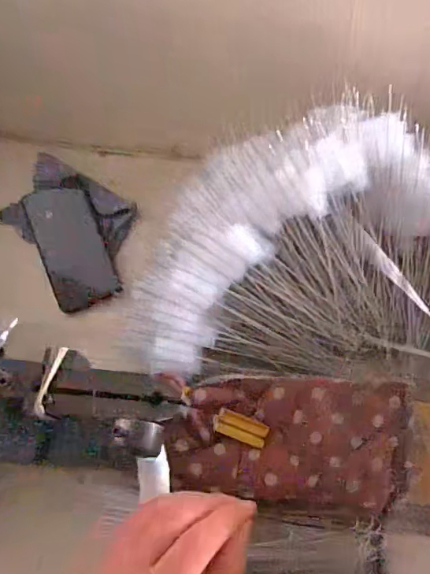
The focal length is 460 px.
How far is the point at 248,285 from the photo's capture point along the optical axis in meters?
0.468

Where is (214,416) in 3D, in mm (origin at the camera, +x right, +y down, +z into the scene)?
(-1, 124, 434)

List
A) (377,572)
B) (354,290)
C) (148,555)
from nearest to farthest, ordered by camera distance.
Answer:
(148,555) → (377,572) → (354,290)

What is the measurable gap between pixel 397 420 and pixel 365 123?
27.3 centimetres

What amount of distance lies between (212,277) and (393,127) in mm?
212

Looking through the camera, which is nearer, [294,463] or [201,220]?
[294,463]

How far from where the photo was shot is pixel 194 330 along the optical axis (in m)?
0.460

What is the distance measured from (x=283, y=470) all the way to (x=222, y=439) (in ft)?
0.217

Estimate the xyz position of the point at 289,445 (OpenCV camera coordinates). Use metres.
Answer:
(0.070, 0.151, 0.419)

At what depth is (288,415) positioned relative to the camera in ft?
1.397

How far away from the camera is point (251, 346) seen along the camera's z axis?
480 millimetres

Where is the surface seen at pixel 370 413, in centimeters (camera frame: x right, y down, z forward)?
(14.9, 12.1, 41.7)

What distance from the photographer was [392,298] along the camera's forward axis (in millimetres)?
480

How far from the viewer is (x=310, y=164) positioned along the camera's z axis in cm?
42.4

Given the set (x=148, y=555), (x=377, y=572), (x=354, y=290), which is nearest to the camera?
(x=148, y=555)

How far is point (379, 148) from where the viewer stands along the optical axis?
44.3 centimetres

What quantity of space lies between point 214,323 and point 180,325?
0.107 feet

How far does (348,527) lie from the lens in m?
0.392

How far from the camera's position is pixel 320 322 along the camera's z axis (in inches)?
19.02

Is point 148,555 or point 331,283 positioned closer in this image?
point 148,555

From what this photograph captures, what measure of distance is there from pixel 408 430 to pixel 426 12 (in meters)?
0.458

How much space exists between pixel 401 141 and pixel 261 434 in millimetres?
301

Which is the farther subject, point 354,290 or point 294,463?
point 354,290
